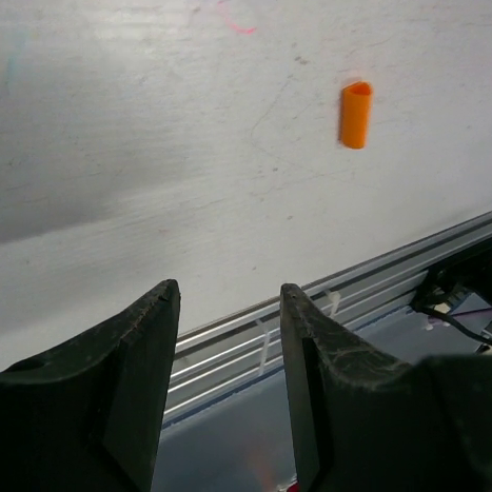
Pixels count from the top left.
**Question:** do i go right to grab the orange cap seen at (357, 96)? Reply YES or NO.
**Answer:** YES

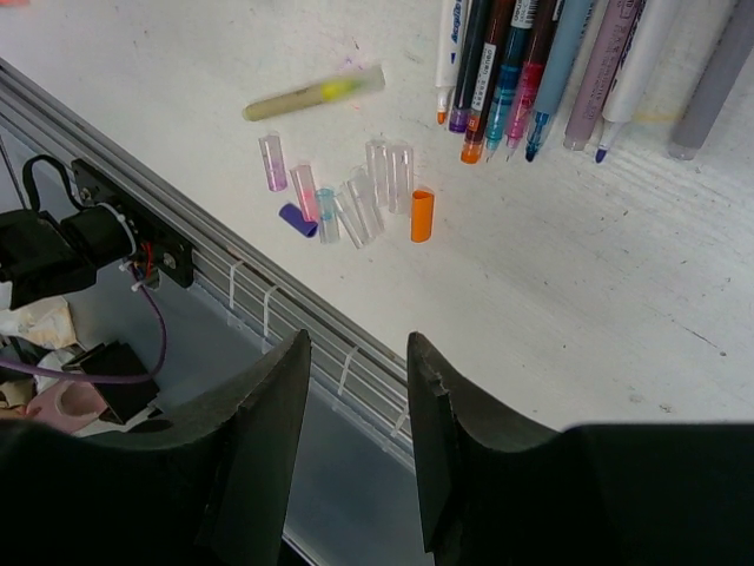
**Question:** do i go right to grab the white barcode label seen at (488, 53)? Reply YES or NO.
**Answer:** YES

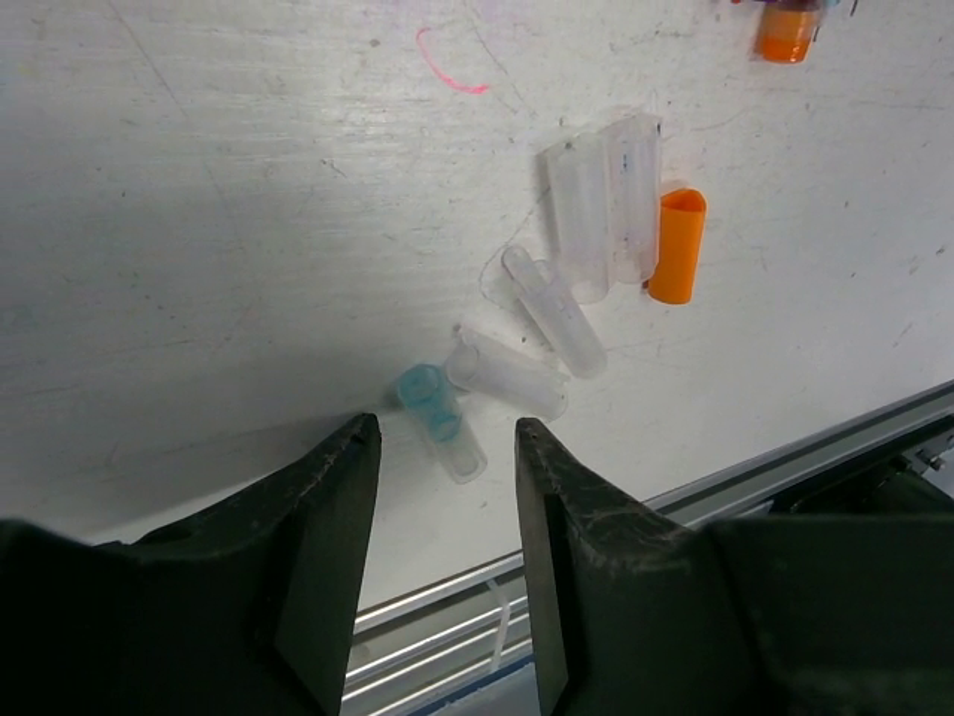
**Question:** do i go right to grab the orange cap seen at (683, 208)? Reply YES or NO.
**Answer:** YES

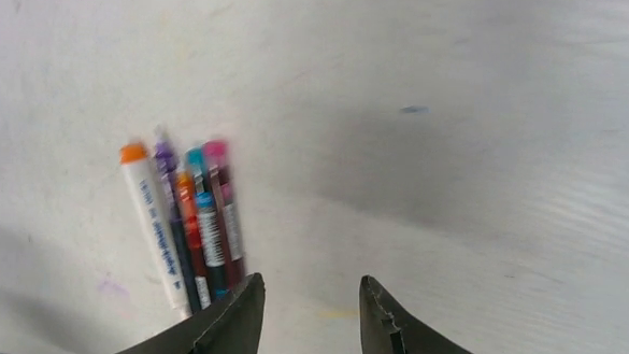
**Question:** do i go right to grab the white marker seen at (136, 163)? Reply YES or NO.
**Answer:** NO

